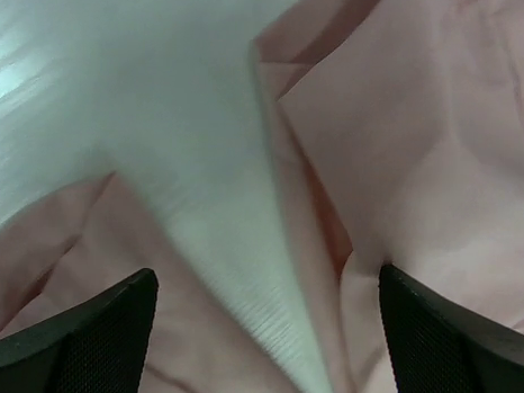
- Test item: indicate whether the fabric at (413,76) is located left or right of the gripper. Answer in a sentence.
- The fabric at (413,76) is positioned to the gripper's right.
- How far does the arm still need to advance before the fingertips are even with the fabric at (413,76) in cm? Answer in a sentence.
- The forward offset of the fabric at (413,76) from the gripper's fingertips along the gripper's axis is 6.7 cm.
